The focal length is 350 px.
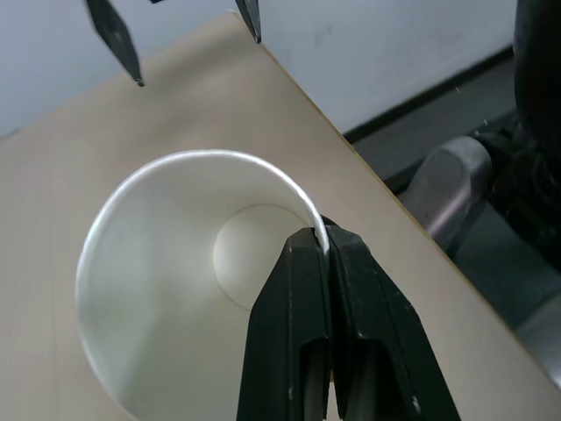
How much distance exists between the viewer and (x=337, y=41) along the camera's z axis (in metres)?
0.731

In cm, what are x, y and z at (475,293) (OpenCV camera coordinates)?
(15.9, 6.6, 28.1)

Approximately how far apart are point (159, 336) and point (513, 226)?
0.445 m

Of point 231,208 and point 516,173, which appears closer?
point 231,208

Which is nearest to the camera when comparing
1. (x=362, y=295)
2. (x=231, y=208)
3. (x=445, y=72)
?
(x=362, y=295)

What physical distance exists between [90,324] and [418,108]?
1001 millimetres

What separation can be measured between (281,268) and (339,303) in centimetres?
1.4

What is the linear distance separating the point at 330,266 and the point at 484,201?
1.443 ft

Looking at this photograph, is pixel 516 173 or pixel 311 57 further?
pixel 311 57

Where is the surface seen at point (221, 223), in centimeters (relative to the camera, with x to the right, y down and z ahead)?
(-2.6, 0.5, 15.0)

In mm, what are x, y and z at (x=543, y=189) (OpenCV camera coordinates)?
(279, -25, 363)

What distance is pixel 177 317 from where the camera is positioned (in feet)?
0.401

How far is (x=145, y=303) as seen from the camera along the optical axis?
0.111 m

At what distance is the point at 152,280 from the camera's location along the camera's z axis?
0.118 m

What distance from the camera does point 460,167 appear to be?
0.415 metres

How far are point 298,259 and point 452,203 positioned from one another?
42.5 centimetres

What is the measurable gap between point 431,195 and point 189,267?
394mm

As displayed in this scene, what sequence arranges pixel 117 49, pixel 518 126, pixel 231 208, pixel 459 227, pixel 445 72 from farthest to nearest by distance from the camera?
pixel 445 72
pixel 459 227
pixel 518 126
pixel 117 49
pixel 231 208

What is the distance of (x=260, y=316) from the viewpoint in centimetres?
6.3

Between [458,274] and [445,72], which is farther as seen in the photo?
[445,72]

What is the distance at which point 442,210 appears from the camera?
45.1cm

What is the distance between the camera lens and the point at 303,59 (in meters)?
0.728

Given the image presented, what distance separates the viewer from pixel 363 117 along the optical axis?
932 millimetres
